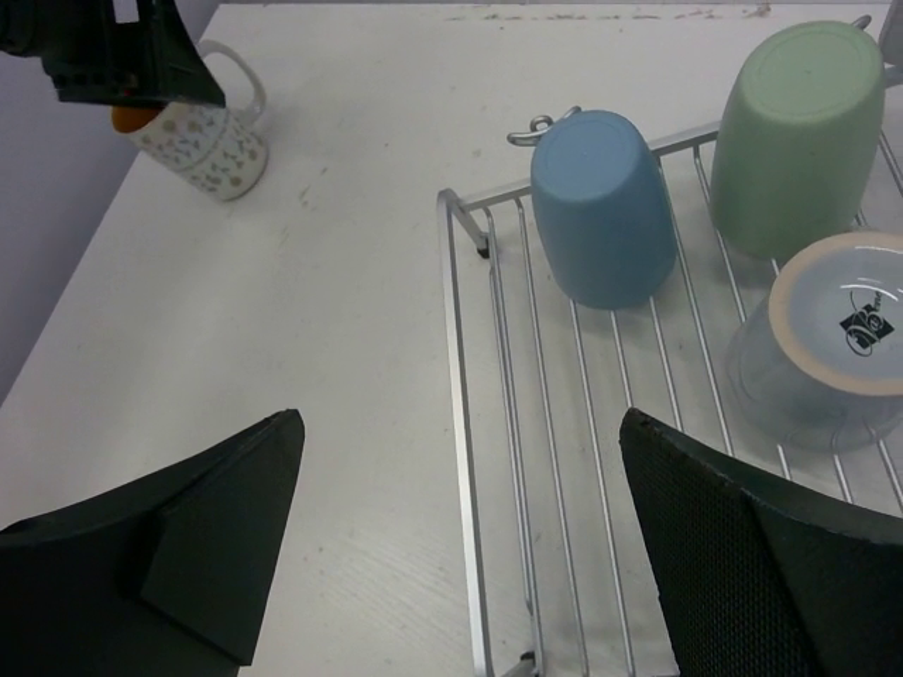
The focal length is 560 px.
Input: With x increasing to the right across the image, is the x-coordinate of the light blue cup at 600,200 less than that of the pale green cup at 800,126?
A. no
B. yes
Output: B
Input: Dragging the pale green cup at 800,126 to the right in the image: away from the centre or toward the centre?
A. away from the centre
B. toward the centre
Output: A
